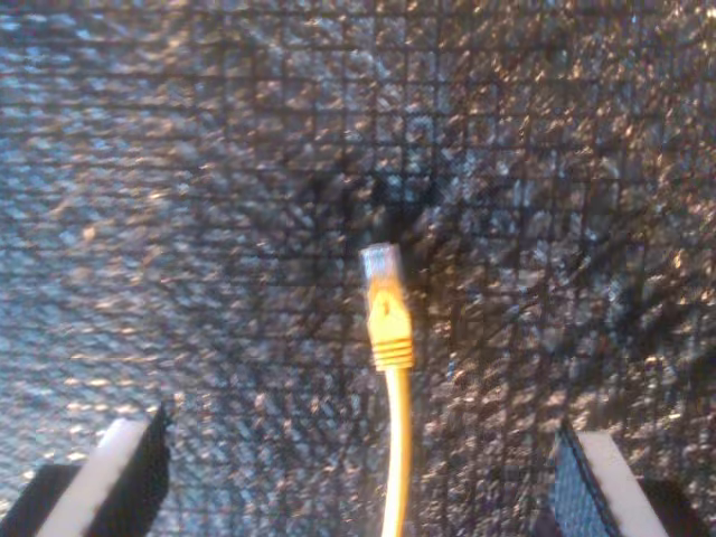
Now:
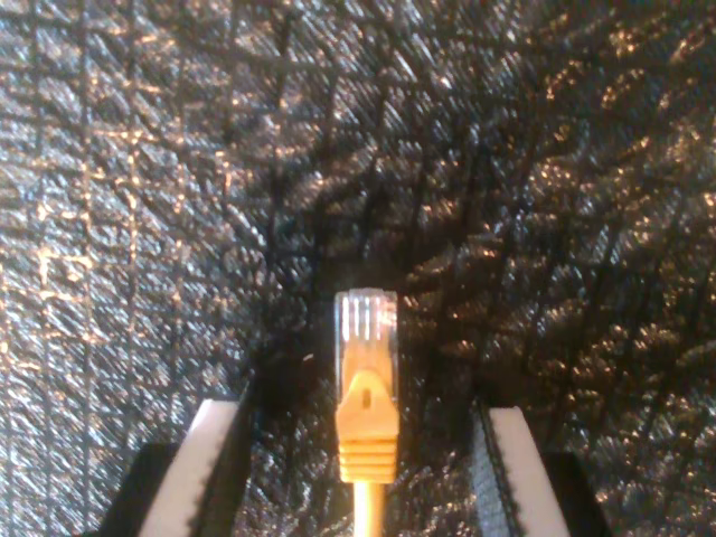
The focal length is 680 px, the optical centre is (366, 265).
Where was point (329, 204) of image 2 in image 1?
[348, 193]
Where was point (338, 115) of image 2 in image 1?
[347, 138]
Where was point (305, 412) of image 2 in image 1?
[350, 339]
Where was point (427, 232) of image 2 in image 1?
[411, 202]
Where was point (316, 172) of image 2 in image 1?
[338, 175]
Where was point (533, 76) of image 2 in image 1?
[456, 99]
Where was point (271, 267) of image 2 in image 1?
[317, 241]
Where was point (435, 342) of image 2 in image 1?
[427, 275]
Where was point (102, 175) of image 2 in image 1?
[209, 196]
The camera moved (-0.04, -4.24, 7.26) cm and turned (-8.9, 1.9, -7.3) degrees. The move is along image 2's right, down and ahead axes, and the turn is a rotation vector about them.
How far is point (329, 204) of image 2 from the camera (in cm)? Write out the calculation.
Same point in image 1: (348, 193)
Lens distortion: small
Corrected for the turn = (348, 193) rotated by (8.9, -1.9, 7.3) degrees = (341, 80)
Parallax in y = 80 - 204 = -124 px
Pixels from centre = 80 - 265 = -185 px
Depth = (focal length · move down - pixels from centre · move ahead) / parallax = (680 · (-4.24) - (-185) · 7.26) / (-124) = (-2883.2 - (-1343.1)) / (-124) = -1540.1 / (-124) = 12.4 cm
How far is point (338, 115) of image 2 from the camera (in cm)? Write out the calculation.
Same point in image 1: (347, 138)
Lens distortion: small
Corrected for the turn = (347, 138) rotated by (8.9, -1.9, 7.3) degrees = (347, 22)
Parallax in y = 22 - 115 = -93 px
Pixels from centre = 22 - 265 = -243 px
Depth = (focal length · move down - pixels from centre · move ahead) / parallax = (680 · (-4.24) - (-243) · 7.26) / (-93) = (-2883.2 - (-1764.18)) / (-93) = -1119.02 / (-93) = 12.0 cm
